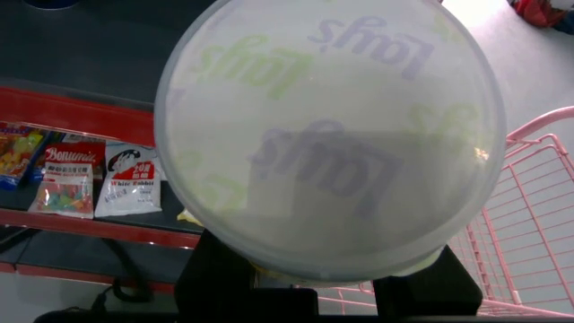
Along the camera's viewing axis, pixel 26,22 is thirty-four centimetres out.
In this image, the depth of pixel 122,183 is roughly sixty-six centimetres.
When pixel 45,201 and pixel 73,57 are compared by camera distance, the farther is pixel 45,201.
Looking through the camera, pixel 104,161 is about sixty-seven centimetres away.
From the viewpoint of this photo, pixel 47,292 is one hundred one centimetres away.
